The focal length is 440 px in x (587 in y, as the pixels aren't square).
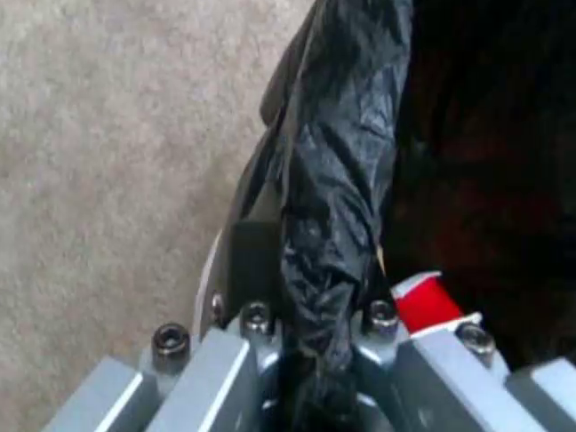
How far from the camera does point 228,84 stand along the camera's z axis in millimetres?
379

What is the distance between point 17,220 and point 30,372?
0.08 m

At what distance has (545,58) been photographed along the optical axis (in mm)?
201

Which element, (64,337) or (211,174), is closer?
(64,337)

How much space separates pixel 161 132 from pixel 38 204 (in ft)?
0.33

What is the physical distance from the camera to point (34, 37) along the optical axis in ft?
1.01

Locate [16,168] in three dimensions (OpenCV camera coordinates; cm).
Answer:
(-18.7, -2.5, 28.3)

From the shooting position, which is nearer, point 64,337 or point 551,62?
point 551,62

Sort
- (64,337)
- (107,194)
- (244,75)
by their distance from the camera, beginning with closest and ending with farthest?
(64,337) → (107,194) → (244,75)

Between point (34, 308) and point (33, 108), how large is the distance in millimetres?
109

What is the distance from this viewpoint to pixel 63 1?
1.067ft

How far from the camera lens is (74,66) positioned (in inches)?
12.54

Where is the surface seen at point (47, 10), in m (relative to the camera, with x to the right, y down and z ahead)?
(-0.184, -0.119, 0.317)

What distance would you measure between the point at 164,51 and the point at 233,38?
0.218ft

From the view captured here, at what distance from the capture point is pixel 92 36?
33.1 cm

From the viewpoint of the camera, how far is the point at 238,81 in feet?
1.26

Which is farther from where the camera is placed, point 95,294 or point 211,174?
point 211,174

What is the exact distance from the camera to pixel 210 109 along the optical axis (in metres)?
0.36

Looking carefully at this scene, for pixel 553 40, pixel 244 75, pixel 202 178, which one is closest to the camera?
pixel 553 40

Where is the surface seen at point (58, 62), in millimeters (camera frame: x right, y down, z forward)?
(-173, -87, 313)

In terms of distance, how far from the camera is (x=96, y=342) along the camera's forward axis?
0.28 metres

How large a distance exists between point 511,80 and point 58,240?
279 millimetres

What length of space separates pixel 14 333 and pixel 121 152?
12.0 centimetres
